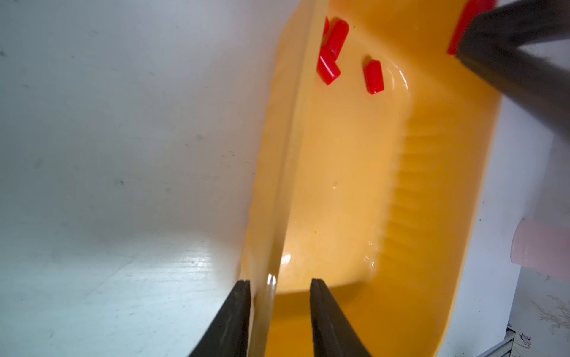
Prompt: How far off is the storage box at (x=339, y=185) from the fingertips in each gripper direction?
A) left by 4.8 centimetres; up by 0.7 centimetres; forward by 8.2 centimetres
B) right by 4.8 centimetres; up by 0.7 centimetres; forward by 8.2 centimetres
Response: B) right by 4.8 centimetres; up by 0.7 centimetres; forward by 8.2 centimetres

